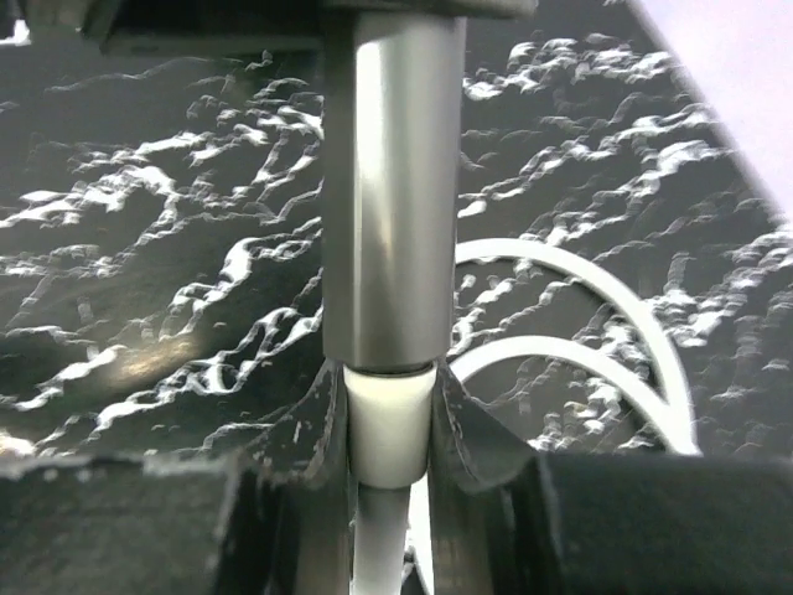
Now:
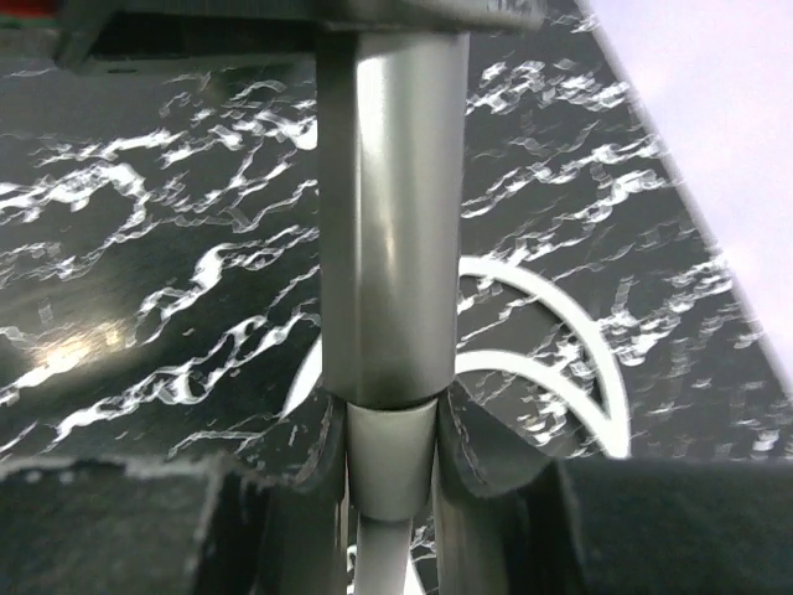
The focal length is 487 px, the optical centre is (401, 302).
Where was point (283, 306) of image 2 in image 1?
[312, 295]
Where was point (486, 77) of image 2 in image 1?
[512, 57]
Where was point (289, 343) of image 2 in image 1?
[319, 332]
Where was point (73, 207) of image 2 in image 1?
[108, 208]
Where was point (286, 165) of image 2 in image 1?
[310, 157]
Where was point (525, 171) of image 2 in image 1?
[559, 149]
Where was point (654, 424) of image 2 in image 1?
[720, 409]
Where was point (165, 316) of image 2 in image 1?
[196, 309]
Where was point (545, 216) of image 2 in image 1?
[584, 193]
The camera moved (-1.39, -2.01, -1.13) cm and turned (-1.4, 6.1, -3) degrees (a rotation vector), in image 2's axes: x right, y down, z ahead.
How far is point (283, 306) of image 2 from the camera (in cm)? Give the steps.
Same point in image 1: (312, 295)
Lens distortion: small
Without the rotation = (312, 295) rotated by (1.4, -6.1, 3) degrees = (258, 277)
Disparity in y = 277 - 306 = -29 px
Pixels from centre = 277 - 302 = -25 px
Depth = (focal length * move down - pixels from centre * move ahead) / disparity = (487 * (-2.01) - (-25) * (-1.13)) / (-29) = (-978.87 - 28.25) / (-29) = -1007.12 / (-29) = 34.7 cm
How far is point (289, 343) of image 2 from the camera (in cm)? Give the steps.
Same point in image 1: (319, 332)
Lens distortion: small
Without the rotation = (319, 332) rotated by (1.4, -6.1, 3) degrees = (263, 315)
Disparity in y = 315 - 343 = -28 px
Pixels from centre = 315 - 302 = 13 px
Depth = (focal length * move down - pixels from centre * move ahead) / disparity = (487 * (-2.01) - 13 * (-1.13)) / (-28) = (-978.87 - (-14.69)) / (-28) = -964.18 / (-28) = 34.4 cm
